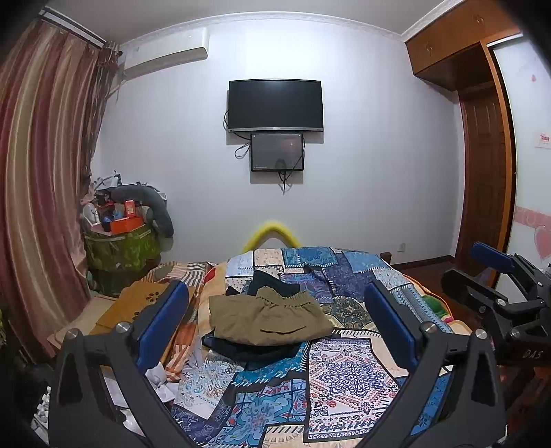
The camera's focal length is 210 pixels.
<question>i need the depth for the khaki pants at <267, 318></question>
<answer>About 1.7 ft from the camera.</answer>
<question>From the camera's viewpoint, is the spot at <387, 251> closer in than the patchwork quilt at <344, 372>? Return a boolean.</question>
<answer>false</answer>
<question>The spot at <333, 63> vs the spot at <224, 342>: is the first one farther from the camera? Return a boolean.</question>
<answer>true</answer>
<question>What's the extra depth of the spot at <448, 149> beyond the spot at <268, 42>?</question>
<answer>0.9 ft behind.</answer>
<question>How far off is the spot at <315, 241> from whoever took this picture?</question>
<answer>Roughly 5.8 ft from the viewpoint.</answer>
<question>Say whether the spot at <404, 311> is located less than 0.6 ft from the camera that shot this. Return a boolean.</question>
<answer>true</answer>
